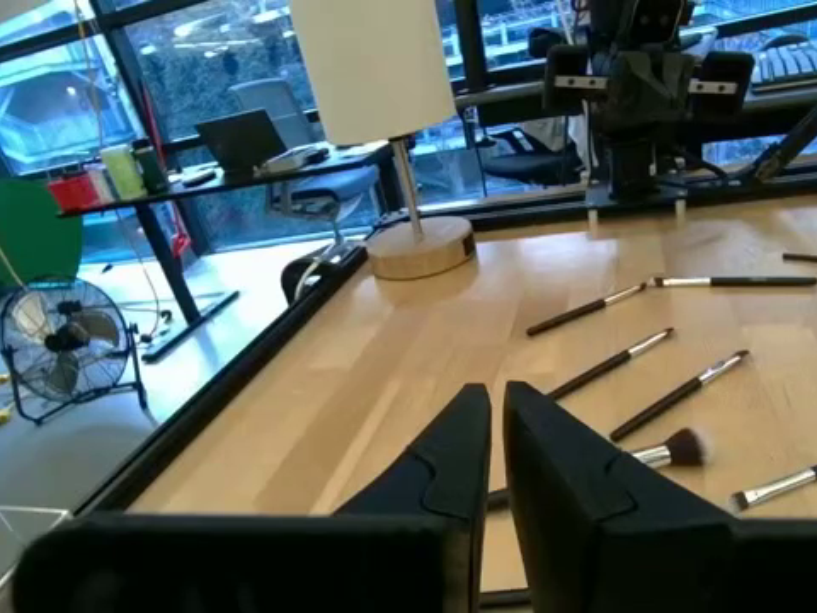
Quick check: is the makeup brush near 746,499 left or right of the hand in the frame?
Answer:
Right
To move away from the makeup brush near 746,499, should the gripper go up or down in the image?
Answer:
Up
